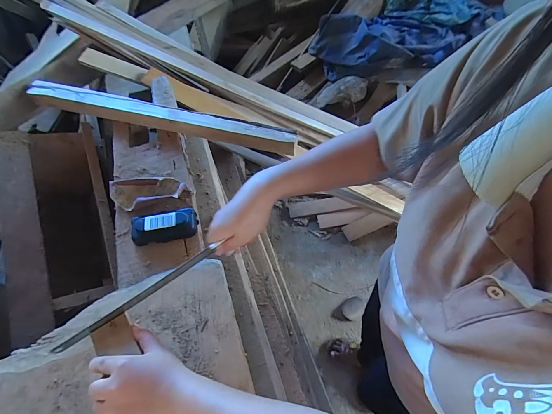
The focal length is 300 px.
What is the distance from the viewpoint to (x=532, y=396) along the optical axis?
18.0 cm

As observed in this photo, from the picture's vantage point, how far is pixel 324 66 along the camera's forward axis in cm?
155.3

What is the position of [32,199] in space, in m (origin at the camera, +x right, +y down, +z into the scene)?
(-0.500, -0.016, 0.617)

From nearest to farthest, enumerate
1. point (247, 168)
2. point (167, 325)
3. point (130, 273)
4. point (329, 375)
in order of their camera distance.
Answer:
point (167, 325), point (130, 273), point (329, 375), point (247, 168)

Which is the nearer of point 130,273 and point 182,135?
point 130,273

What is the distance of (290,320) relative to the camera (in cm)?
76.7

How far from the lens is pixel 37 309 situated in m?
0.545

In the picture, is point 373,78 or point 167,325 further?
point 373,78

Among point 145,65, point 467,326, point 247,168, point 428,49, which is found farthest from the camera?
point 247,168

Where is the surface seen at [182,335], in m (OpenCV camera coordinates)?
(-0.130, 0.180, 0.420)

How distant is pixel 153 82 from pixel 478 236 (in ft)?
2.429

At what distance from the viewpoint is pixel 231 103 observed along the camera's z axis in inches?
34.09

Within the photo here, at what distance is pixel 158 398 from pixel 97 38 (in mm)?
821

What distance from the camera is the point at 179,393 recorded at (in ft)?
1.026

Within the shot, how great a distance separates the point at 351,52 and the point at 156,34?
2.942ft

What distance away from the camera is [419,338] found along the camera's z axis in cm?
30.4

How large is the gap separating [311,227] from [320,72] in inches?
31.81

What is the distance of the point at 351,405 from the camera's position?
1.068 metres

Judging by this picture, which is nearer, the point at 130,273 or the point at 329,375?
the point at 130,273

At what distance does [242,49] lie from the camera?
1910 millimetres

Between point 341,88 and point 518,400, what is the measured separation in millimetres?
1439

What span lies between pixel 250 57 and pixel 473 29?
3.602ft

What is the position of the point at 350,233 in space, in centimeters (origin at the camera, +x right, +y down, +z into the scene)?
(35.0, 12.5, 141.1)
